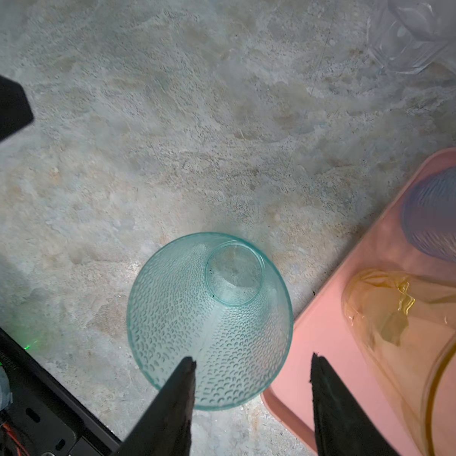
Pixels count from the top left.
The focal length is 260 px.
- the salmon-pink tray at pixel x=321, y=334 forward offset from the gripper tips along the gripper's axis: 10.1 centimeters
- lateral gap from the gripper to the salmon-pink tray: 6.4 centimeters right
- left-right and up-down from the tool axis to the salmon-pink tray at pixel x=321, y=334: 6.4 centimeters right / 9.8 centimeters down
